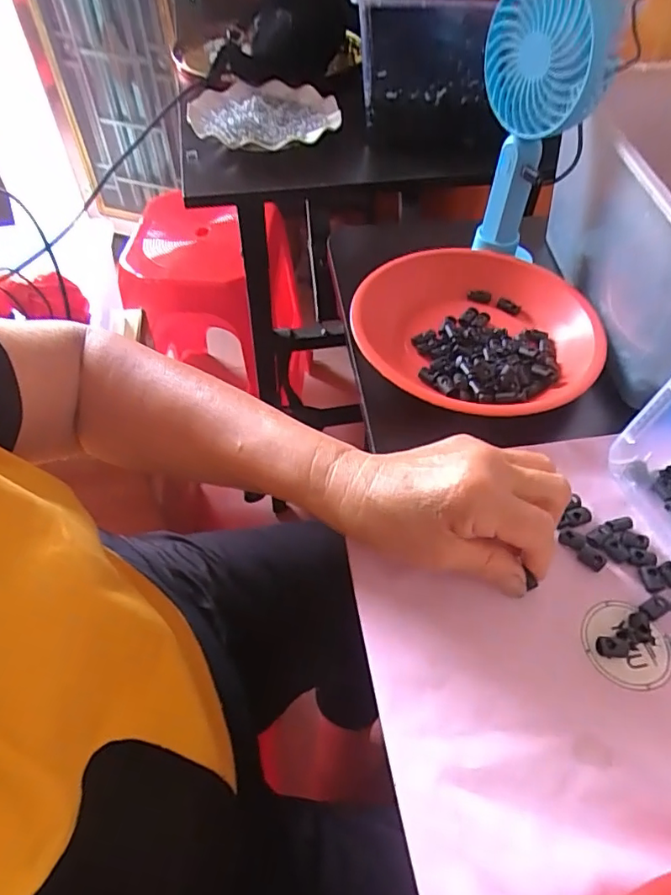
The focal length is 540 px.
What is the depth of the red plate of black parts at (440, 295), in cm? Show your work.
Edges: (351, 301), (606, 358)
True size ≈ 21.3 cm
Size in pixels = √((606 − 351)² + (358 − 301)²) = 261 px
Depth = focal length × true size / size in pixels = 540 × 21.3 / 261 = 44.1 cm
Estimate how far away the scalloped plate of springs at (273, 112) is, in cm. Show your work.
Edges: (186, 116), (342, 116)
True size ≈ 19.9 cm
Size in pixels = 342 − 186 = 156 px
Depth = focal length × true size / size in pixels = 540 × 19.9 / 156 = 68.9 cm
